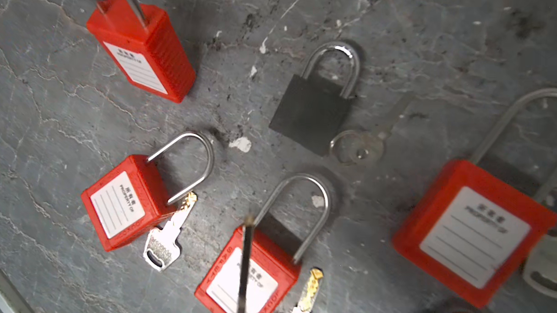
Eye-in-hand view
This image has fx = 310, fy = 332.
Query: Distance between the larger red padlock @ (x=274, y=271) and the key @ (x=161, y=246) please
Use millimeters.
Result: 78
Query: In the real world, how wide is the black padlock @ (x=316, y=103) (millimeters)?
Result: 31
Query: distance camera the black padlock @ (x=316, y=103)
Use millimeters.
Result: 152
